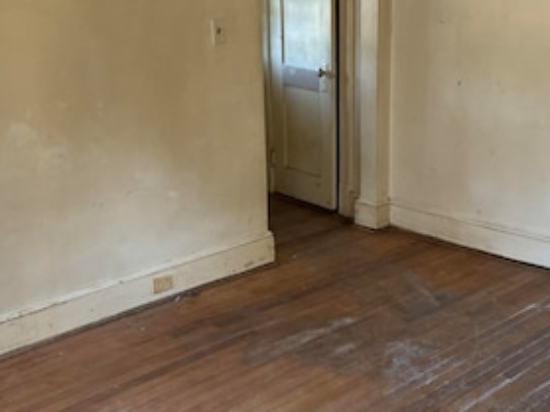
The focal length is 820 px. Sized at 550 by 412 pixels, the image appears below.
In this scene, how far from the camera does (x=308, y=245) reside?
489 centimetres

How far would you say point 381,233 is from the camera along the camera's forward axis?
508 cm

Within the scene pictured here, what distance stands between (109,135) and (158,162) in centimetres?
30

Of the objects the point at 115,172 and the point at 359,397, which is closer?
the point at 359,397

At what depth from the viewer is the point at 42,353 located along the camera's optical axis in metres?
3.65

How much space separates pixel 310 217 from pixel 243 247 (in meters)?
1.05

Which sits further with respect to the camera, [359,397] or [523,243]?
[523,243]

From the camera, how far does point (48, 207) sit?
3.66 metres

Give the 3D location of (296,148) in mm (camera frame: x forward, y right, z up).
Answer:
(5679, 156, 394)

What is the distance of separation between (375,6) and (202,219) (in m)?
1.68

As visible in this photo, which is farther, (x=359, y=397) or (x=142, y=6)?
(x=142, y=6)

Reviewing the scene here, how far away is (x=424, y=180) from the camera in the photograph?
499 cm

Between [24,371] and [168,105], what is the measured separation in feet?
4.40

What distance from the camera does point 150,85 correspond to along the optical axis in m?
3.86

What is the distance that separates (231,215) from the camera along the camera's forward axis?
4.36m

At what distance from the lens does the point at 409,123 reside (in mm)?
4992

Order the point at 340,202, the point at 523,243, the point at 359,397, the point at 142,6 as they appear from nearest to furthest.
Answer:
the point at 359,397 → the point at 142,6 → the point at 523,243 → the point at 340,202

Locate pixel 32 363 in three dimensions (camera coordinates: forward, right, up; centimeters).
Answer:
(357, -100, -66)

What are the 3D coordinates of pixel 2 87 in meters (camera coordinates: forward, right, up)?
(3.42, -1.08, 0.47)

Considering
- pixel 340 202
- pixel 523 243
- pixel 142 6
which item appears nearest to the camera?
pixel 142 6

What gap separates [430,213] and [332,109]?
0.94 m

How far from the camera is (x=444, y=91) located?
4.74 metres

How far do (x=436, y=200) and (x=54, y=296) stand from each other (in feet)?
7.60
